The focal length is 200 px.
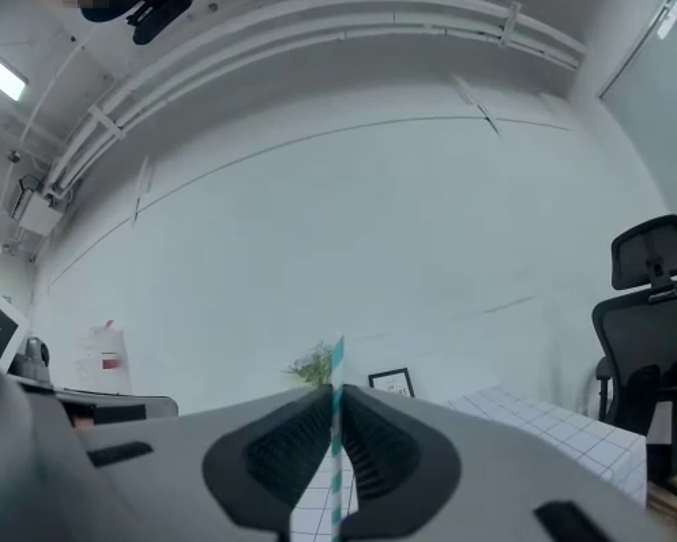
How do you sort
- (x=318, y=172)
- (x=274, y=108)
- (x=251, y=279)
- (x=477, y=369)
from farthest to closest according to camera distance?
(x=274, y=108) → (x=318, y=172) → (x=251, y=279) → (x=477, y=369)

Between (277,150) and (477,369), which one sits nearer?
(477,369)

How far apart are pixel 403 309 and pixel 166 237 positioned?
1432 millimetres

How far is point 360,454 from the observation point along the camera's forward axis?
7.7 centimetres

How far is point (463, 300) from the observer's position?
2.534 ft

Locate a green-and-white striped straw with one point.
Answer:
(337, 364)

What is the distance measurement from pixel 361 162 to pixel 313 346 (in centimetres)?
92.4

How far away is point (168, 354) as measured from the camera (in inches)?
34.30

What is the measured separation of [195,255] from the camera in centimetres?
100.4

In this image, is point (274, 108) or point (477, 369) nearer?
point (477, 369)

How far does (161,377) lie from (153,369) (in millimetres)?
86

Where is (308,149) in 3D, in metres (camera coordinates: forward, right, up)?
(1.079, -0.168, 0.695)

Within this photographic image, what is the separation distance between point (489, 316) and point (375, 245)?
0.58 metres

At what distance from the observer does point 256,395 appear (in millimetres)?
768

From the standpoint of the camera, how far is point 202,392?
0.80 metres

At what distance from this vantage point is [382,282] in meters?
0.84

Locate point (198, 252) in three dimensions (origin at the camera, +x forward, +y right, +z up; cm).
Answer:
(100.6, -77.3, 11.1)

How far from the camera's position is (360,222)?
92.0cm
